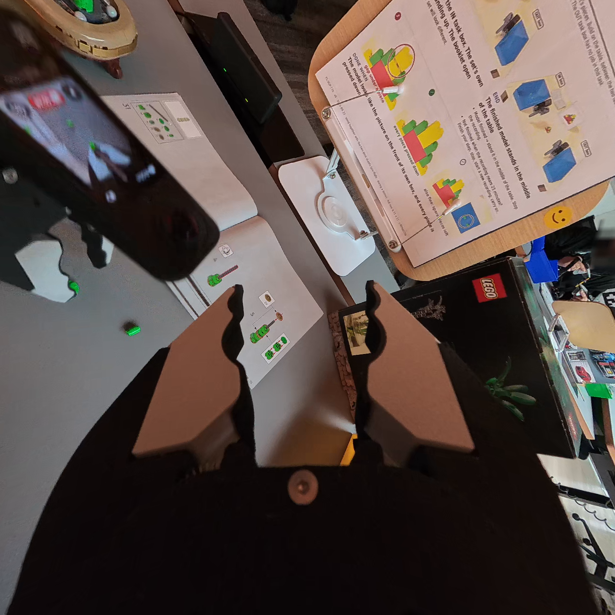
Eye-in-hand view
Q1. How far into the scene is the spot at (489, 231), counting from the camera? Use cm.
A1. 32.9 centimeters

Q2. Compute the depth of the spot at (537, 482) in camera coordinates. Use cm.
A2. 5.4 centimeters

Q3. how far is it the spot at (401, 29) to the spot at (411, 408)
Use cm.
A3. 41.1 centimeters

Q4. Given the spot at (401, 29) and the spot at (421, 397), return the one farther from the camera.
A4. the spot at (401, 29)

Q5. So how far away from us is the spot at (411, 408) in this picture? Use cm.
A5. 6.9 centimeters

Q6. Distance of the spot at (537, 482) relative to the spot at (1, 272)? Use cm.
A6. 24.1 centimeters

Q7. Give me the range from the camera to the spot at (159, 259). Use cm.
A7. 12.3 centimeters

